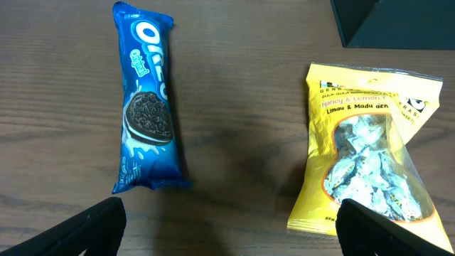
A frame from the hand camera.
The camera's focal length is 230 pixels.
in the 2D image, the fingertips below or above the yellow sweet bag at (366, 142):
below
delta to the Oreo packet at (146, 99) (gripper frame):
left by 6.4 centimetres, then up by 1.3 centimetres, then forward by 10.0 centimetres
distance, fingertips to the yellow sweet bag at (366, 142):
13.5 centimetres
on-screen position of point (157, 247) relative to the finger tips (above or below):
below
